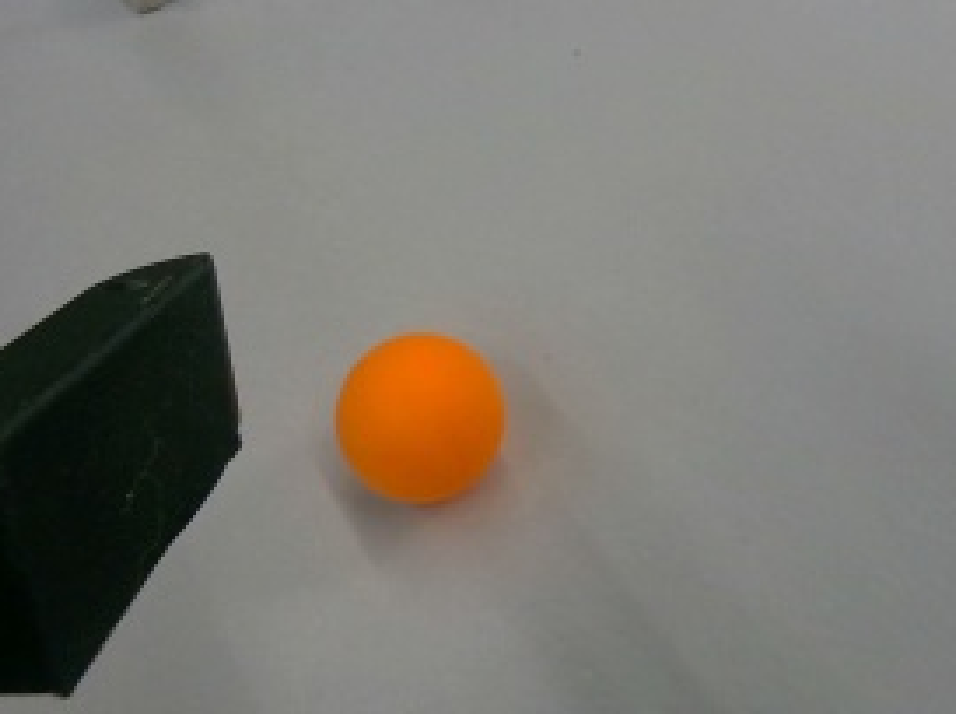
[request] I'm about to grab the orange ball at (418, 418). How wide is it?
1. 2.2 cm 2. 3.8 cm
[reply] 2.
